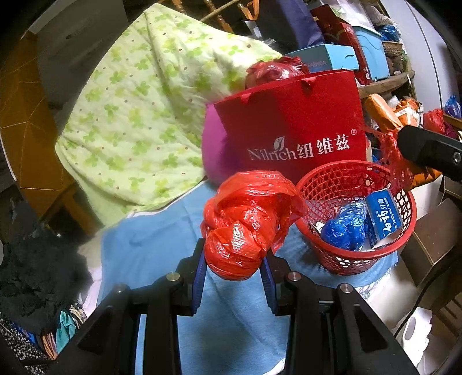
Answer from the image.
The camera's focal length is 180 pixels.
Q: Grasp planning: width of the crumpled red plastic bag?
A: The crumpled red plastic bag has a width of 71 mm.
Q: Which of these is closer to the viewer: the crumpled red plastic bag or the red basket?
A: The nearer to the camera, of the crumpled red plastic bag and the red basket, is the crumpled red plastic bag.
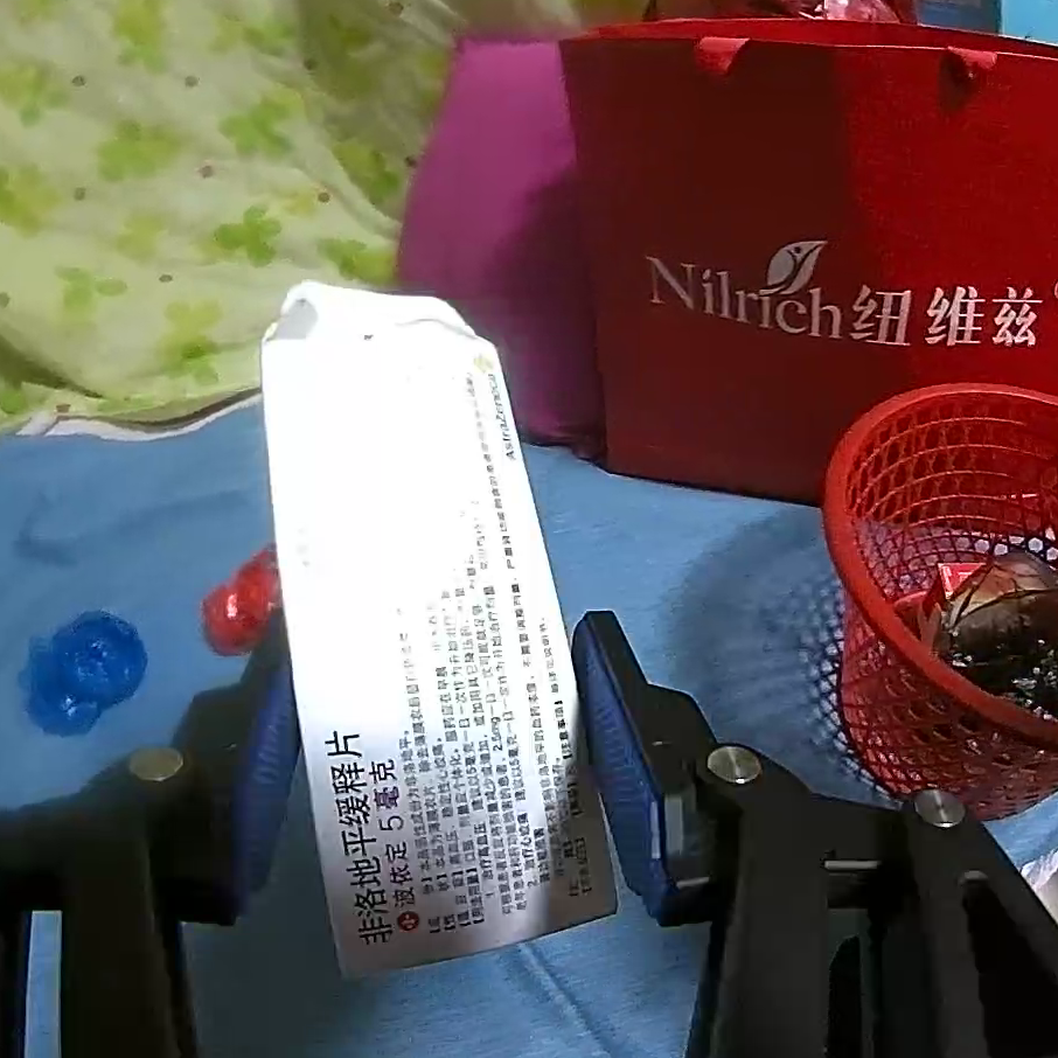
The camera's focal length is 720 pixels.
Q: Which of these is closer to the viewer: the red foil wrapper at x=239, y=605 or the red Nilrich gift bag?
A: The nearer to the camera, of the red foil wrapper at x=239, y=605 and the red Nilrich gift bag, is the red Nilrich gift bag.
